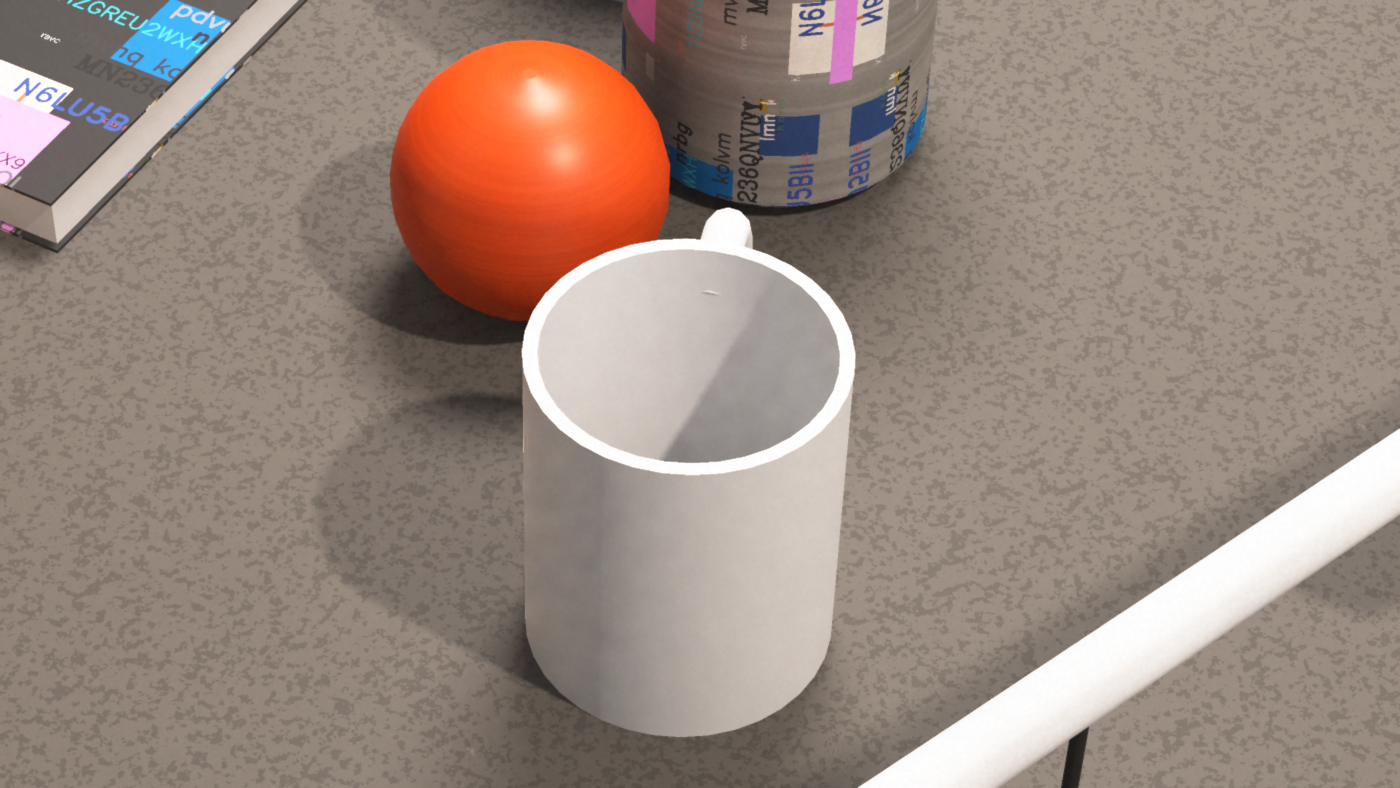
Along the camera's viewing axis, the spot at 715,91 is 82.7 centimeters out.
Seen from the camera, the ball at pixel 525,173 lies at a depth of 77.9 centimeters.
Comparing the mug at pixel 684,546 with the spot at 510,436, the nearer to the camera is the mug at pixel 684,546.
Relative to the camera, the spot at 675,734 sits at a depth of 73.8 centimeters.
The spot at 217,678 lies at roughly 74.6 centimeters from the camera.
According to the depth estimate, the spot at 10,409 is 80.1 centimeters from the camera.
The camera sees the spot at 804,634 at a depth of 73.4 centimeters.
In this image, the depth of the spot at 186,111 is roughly 87.5 centimeters.
